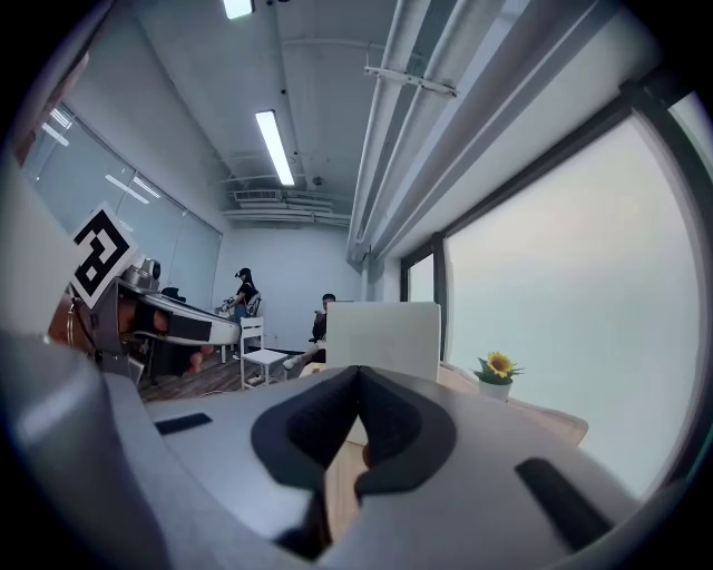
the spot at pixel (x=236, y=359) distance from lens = 245 centimeters.
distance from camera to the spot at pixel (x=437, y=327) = 28 centimeters.
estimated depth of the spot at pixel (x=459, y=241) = 133 centimeters.
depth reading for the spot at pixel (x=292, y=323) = 313 centimeters.
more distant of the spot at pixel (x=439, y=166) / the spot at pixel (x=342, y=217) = The spot at pixel (x=342, y=217).
